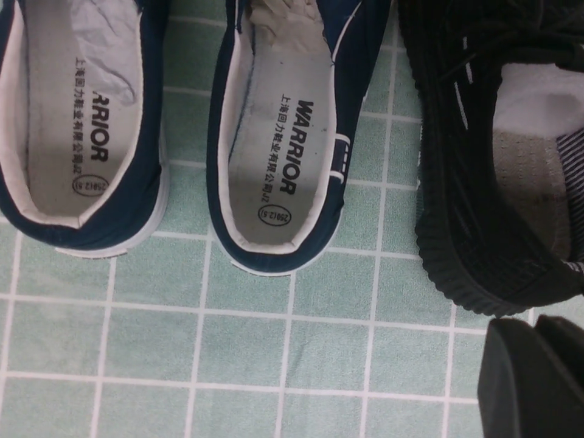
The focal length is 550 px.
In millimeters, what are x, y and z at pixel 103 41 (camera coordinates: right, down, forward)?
(-92, -87, 274)

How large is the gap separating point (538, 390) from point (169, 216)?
0.247 meters

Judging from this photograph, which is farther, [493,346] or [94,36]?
[94,36]

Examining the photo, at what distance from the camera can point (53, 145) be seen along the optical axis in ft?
0.880

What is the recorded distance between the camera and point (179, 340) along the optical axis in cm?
30.3

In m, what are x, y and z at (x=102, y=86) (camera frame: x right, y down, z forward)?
(-0.093, -0.065, 0.277)

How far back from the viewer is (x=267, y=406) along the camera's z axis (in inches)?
12.01

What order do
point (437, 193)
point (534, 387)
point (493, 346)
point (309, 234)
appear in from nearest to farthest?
1. point (534, 387)
2. point (493, 346)
3. point (309, 234)
4. point (437, 193)

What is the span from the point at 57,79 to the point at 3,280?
110 millimetres

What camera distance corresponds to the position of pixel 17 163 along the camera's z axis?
237 millimetres

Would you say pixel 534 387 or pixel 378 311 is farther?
pixel 378 311

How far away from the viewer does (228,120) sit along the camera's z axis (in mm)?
251

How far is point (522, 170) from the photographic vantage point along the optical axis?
0.311 meters

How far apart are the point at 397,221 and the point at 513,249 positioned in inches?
3.25

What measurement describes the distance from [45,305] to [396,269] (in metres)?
0.193

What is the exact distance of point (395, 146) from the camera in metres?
0.321

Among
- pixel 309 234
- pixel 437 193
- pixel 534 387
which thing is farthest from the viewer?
pixel 437 193

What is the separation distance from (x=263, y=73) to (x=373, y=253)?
0.386 ft

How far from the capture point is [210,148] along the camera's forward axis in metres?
0.248

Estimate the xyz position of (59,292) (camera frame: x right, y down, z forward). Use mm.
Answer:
(-123, 39, 299)

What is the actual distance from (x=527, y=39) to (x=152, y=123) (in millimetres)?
164

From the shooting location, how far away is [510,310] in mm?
284

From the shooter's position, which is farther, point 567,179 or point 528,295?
point 567,179
